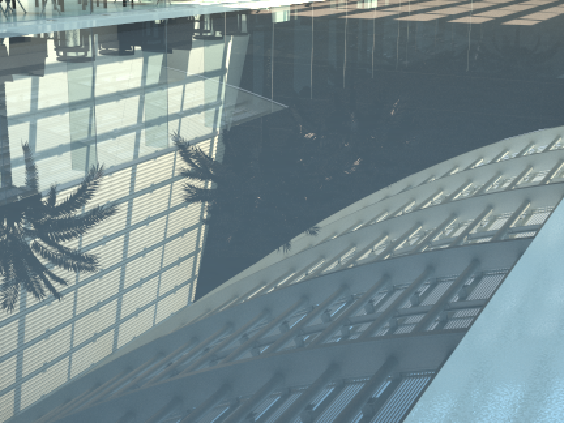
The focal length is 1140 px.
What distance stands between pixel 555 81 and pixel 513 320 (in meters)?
9.25

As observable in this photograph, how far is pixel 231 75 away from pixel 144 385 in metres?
9.31

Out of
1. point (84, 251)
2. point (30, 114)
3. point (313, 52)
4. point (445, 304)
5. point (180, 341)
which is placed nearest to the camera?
point (180, 341)

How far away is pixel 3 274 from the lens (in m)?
5.33

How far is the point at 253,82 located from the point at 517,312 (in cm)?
791

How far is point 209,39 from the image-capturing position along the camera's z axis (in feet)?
56.5

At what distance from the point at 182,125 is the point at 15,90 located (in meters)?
2.48

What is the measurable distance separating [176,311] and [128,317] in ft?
0.70

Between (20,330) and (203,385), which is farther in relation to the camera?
(20,330)

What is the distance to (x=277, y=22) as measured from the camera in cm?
2093

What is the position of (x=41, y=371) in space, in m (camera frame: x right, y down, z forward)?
(-0.87, 0.58, 4.16)

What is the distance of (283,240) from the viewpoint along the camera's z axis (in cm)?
604

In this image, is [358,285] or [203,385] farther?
[358,285]

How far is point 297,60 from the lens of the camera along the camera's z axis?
14817 millimetres

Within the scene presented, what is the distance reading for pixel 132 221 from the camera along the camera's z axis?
6.38 m

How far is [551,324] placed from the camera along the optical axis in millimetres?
4713

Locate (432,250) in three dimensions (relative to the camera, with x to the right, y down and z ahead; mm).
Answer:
(787, 200, 5922)

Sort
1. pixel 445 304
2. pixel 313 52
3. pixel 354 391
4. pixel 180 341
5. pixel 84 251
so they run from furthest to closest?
1. pixel 313 52
2. pixel 84 251
3. pixel 445 304
4. pixel 180 341
5. pixel 354 391

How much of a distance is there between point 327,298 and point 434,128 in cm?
501

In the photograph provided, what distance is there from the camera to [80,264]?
552cm

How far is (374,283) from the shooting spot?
17.4ft

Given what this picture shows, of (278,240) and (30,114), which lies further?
(30,114)

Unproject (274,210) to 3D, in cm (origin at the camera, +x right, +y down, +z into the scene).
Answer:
(-4, 0, 670)
